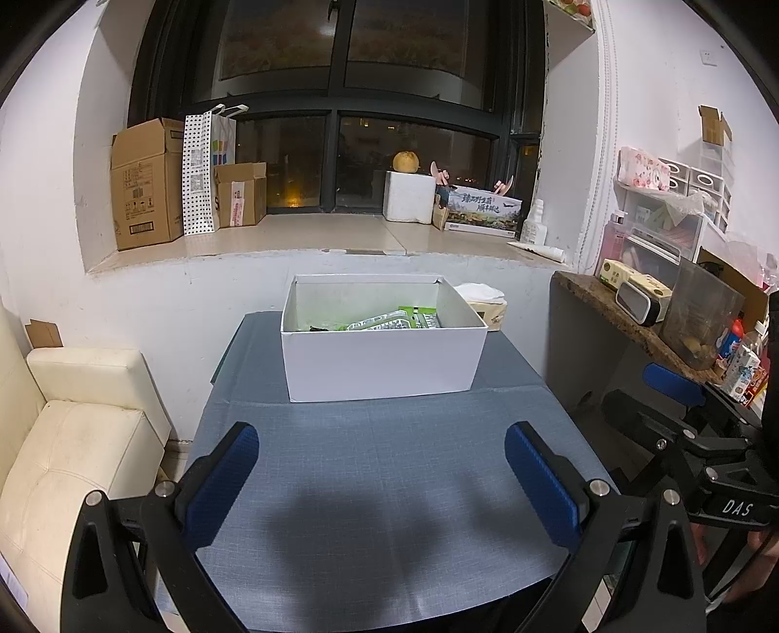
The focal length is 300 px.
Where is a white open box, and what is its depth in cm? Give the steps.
Pixel: (380, 363)
Opposite edges: (281, 339), (487, 333)
Size in the image = √((487 − 281)² + (339 − 333)²) = 206 px
Actual size ≈ 28.1 cm
Depth = focal length × actual size ÷ size in the image = 300 × 28.1 ÷ 206 = 40.9 cm
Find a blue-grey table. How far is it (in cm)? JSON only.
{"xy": [389, 477], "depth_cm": 32.9}
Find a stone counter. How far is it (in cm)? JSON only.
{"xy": [633, 326], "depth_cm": 50.9}
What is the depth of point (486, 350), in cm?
58.2
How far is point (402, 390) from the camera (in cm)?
44.3
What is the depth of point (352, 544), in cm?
25.1
